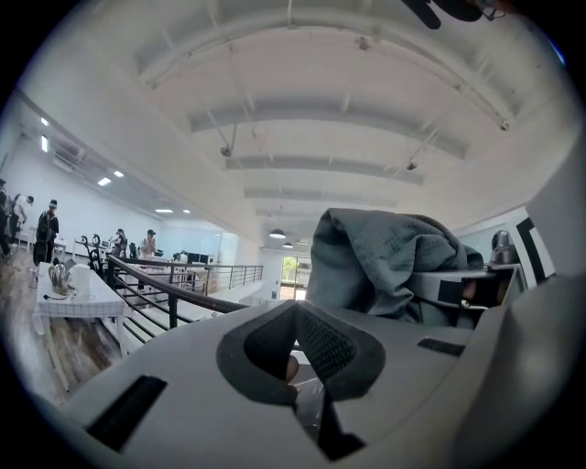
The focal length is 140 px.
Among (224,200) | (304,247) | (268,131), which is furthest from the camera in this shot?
(304,247)

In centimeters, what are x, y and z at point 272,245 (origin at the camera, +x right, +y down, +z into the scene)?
(-117.4, 67.7, 716.7)

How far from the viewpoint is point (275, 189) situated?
15.391ft

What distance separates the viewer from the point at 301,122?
190.0 cm

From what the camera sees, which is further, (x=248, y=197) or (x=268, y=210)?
(x=268, y=210)

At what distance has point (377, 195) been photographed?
4357 millimetres

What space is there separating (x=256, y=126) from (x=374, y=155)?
103.20 inches

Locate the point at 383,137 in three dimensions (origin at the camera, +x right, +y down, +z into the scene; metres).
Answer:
(1.756, -1.897, 2.155)

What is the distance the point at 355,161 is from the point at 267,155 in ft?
7.188

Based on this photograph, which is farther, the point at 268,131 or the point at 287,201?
the point at 287,201

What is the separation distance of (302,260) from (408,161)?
6136 millimetres

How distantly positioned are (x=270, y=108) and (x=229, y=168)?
2.152 meters

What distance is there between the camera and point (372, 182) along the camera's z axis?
3.691 metres

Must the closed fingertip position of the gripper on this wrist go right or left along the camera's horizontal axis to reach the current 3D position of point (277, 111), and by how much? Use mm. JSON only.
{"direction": "left", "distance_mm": 284}

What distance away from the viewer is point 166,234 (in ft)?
16.293

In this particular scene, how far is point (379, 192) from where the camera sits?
4.173m

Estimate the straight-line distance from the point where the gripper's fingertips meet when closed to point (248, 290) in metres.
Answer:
5.975

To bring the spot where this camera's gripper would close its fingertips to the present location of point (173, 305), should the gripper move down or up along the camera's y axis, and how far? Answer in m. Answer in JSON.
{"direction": "down", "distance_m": 0.540}

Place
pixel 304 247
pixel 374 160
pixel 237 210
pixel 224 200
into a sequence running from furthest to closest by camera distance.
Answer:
1. pixel 304 247
2. pixel 237 210
3. pixel 224 200
4. pixel 374 160

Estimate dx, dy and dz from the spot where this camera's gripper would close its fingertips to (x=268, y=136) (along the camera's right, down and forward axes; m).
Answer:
(-0.553, -2.086, 2.415)

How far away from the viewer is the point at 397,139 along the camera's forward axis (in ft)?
6.793

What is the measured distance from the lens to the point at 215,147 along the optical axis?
254.4cm

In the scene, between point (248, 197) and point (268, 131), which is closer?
point (268, 131)

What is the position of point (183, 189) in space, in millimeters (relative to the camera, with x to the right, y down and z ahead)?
(-2186, -865, 2227)

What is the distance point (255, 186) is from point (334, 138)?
3052 millimetres

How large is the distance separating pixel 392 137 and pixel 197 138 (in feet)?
12.930

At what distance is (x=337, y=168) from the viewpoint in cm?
321.4
